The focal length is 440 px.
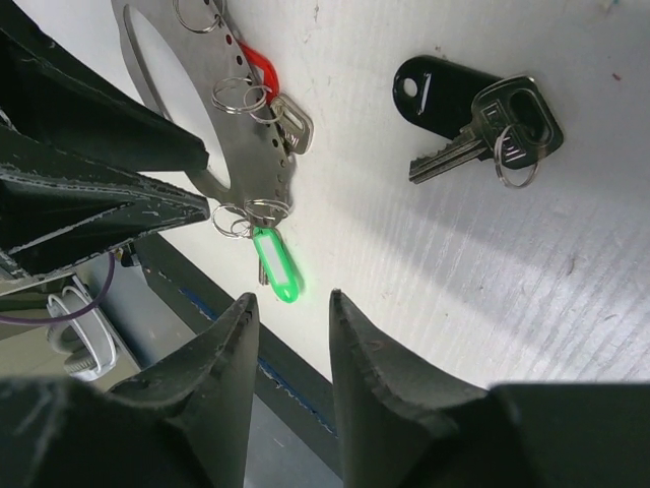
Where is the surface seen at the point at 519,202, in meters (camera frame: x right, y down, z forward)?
(0.060, -0.013, 0.139)

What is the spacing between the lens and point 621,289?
131mm

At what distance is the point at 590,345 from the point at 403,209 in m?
0.077

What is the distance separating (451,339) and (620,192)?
93 mm

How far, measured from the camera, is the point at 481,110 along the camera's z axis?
0.422 feet

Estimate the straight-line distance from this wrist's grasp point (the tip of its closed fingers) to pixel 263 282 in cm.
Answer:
13.7

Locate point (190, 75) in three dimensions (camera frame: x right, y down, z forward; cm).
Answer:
(-7.0, -8.8, 22.4)

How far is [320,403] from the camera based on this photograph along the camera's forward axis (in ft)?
1.051

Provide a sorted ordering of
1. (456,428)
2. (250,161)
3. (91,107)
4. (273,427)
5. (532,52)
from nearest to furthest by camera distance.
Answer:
(456,428), (532,52), (91,107), (250,161), (273,427)

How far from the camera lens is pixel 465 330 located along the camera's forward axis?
0.183m

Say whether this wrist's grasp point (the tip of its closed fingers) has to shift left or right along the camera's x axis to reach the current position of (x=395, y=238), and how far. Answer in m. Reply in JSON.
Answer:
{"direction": "right", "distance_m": 0.040}

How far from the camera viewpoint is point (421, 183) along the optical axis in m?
0.162

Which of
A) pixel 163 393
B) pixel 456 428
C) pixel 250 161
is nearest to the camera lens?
pixel 456 428

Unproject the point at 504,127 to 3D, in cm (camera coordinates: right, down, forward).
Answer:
(5.0, -3.3, 12.6)

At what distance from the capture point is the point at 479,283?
0.542 ft

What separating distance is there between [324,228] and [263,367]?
19.6 centimetres

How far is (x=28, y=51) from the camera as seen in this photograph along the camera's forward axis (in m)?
0.152

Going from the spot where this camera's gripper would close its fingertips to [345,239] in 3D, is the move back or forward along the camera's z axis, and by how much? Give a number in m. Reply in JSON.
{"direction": "forward", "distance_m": 0.059}

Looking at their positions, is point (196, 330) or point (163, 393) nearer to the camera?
point (163, 393)

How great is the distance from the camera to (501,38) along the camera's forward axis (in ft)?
0.394

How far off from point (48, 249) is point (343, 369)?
5.80 inches

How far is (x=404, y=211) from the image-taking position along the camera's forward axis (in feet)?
0.571

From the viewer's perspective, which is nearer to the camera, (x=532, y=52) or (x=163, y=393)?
(x=163, y=393)

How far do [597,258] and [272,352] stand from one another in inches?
9.96

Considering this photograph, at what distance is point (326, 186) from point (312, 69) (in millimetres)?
51

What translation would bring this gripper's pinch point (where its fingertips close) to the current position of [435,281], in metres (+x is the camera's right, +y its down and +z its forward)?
(0.055, -0.004, 0.032)

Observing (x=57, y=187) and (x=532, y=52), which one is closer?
(x=532, y=52)
